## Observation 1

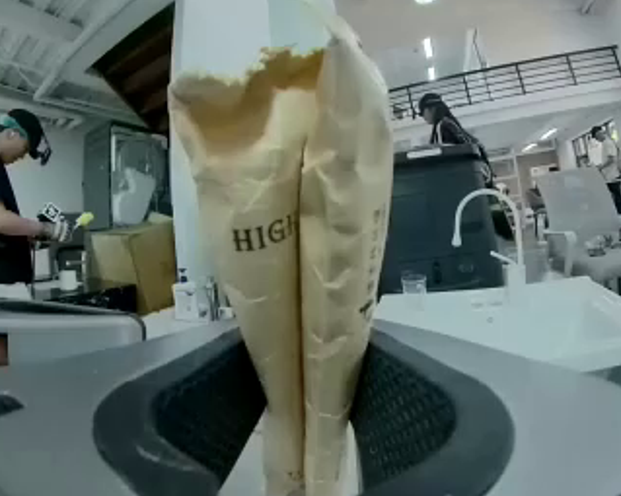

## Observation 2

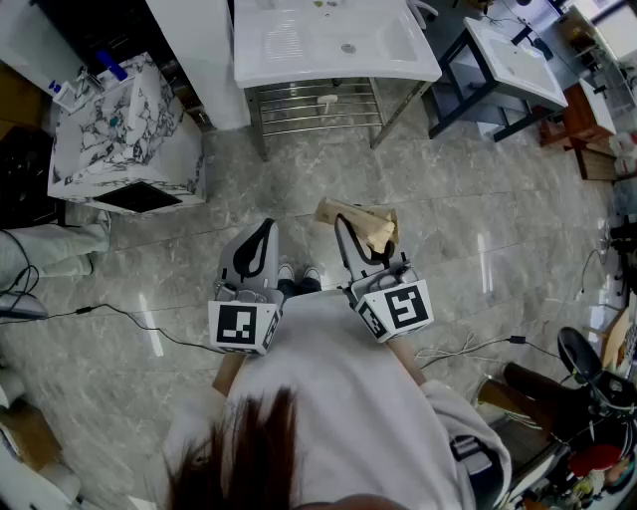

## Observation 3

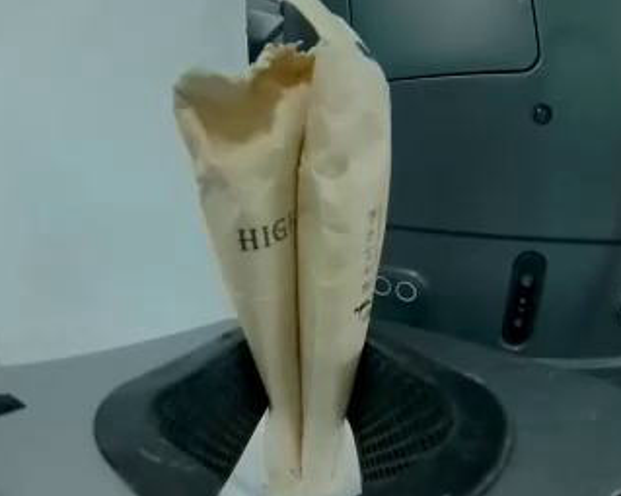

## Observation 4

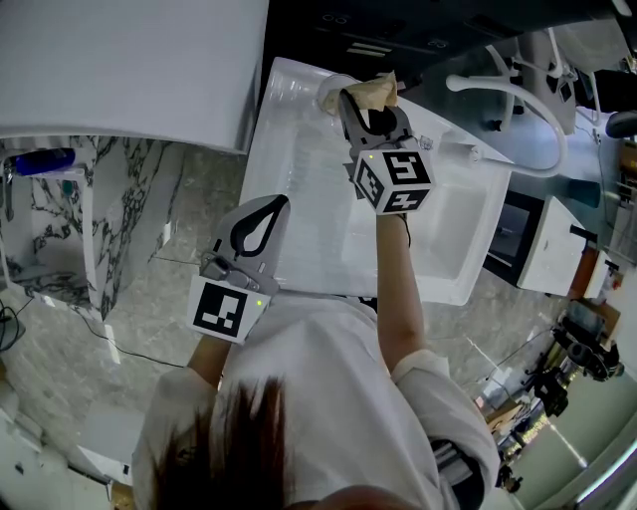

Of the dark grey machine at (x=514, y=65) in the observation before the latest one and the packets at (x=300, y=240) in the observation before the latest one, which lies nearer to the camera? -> The packets is nearer the lens.
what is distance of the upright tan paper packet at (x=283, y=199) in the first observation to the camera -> Maybe 64 millimetres.
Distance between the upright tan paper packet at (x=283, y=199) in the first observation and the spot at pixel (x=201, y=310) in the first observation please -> They're about 1149 millimetres apart.
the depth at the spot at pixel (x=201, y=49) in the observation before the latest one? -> Looks like 199 millimetres.
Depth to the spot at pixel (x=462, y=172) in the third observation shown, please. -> Estimated at 220 millimetres.
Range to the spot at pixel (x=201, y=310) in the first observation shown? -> It's roughly 1108 millimetres from the lens.
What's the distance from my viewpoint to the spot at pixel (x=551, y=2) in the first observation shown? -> Maybe 3511 millimetres.
